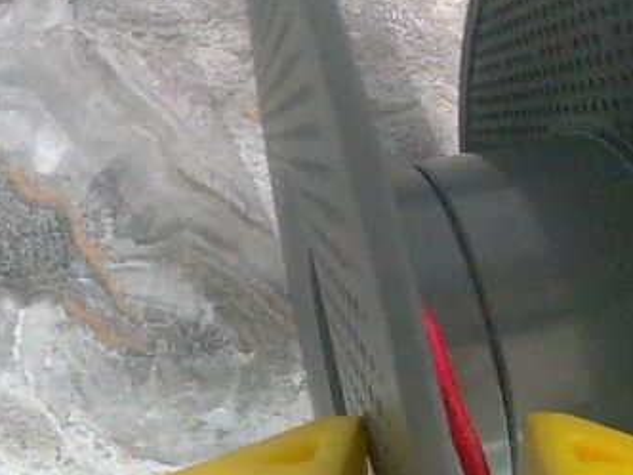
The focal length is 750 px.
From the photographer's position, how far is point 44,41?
0.252 m

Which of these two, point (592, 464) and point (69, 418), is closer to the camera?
point (592, 464)

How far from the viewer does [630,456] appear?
75mm

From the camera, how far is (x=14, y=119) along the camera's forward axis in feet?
0.826

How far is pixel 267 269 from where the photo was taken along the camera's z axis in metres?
0.259

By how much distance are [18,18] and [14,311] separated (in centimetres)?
9.4

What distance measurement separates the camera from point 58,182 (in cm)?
25.3

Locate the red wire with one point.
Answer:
(460, 411)

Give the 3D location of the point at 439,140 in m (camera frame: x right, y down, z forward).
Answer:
(0.044, -0.035, 0.262)

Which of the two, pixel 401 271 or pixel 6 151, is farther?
pixel 6 151

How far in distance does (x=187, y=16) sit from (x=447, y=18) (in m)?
0.090

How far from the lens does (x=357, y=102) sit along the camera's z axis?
0.067 metres

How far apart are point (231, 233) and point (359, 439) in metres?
0.170

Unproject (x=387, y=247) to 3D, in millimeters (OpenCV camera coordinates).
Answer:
(6, 1, 64)

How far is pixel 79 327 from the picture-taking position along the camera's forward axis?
255 mm

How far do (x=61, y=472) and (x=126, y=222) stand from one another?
80mm

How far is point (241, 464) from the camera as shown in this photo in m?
0.082
